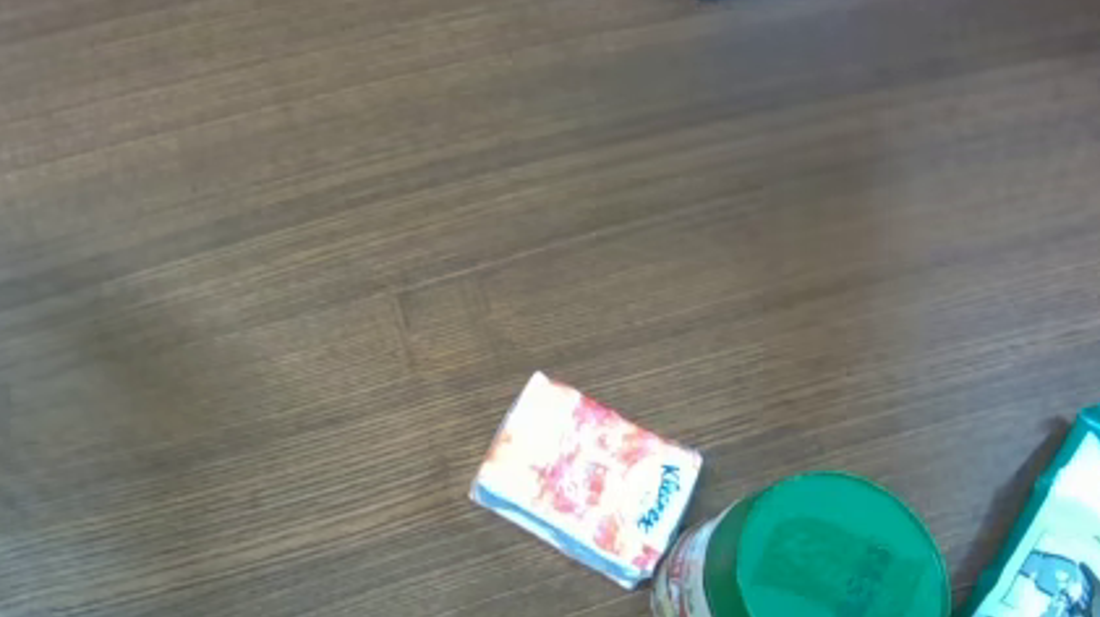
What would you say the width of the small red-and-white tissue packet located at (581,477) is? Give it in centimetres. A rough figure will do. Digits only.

7

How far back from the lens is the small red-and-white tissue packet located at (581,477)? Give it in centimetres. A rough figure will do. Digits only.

32

